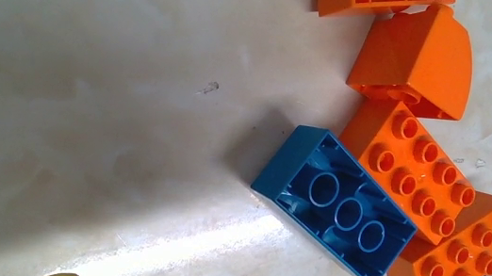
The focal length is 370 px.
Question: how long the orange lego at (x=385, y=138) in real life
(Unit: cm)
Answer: 6.5

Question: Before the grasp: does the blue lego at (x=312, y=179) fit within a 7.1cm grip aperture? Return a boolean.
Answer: true

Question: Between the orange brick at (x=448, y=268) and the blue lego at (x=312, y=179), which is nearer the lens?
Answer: blue lego

